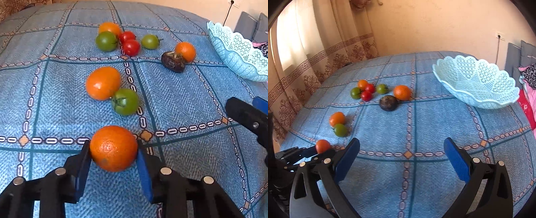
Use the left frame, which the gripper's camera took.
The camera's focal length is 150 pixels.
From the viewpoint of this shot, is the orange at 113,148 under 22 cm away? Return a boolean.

true

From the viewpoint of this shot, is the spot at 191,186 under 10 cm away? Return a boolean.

true

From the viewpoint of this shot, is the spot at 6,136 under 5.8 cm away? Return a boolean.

false

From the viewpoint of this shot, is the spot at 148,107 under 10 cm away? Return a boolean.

false

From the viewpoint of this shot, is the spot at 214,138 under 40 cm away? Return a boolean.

true

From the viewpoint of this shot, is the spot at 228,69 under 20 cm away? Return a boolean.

false

